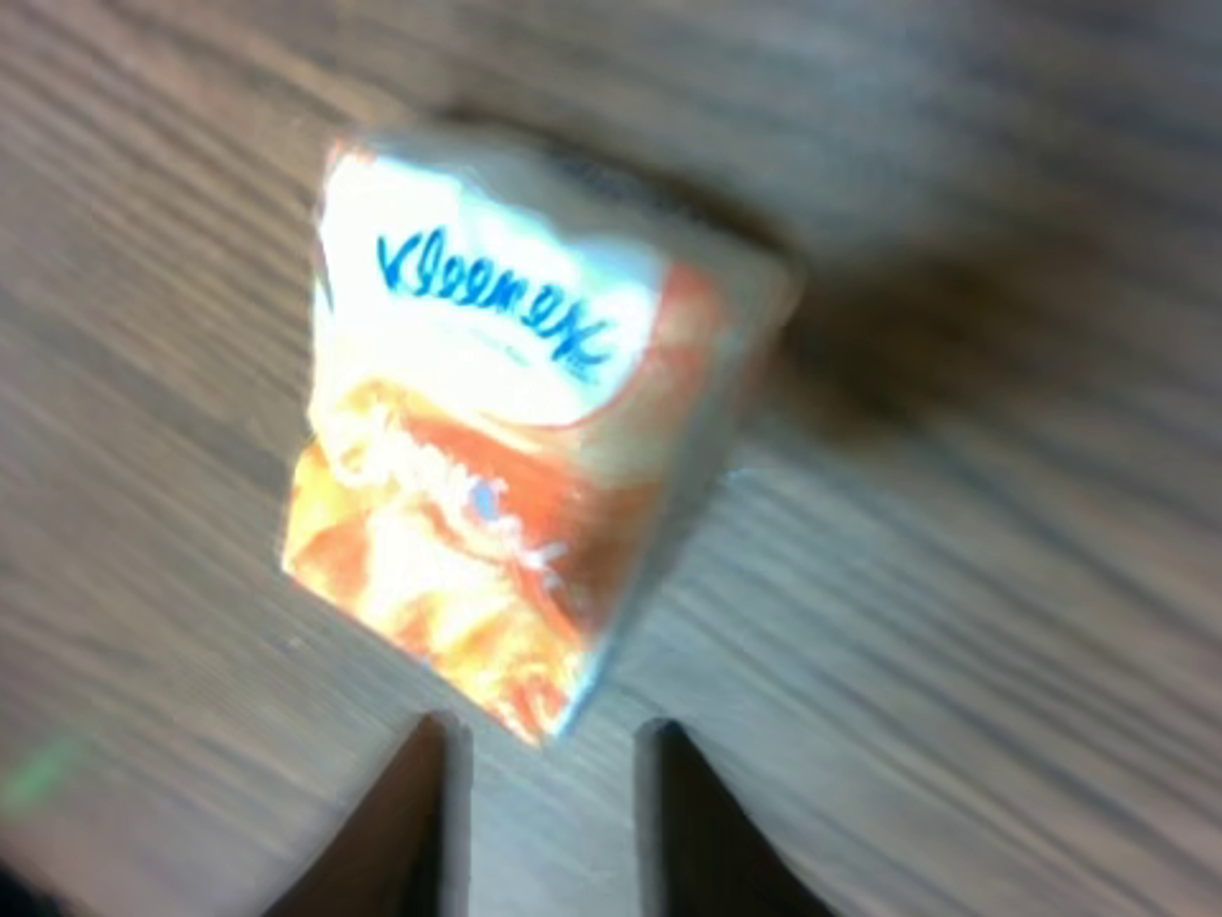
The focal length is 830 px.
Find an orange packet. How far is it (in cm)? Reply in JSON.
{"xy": [548, 319], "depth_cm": 8.5}
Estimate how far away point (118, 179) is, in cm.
14.1
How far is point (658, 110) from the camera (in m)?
0.10
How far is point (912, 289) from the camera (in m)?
0.10
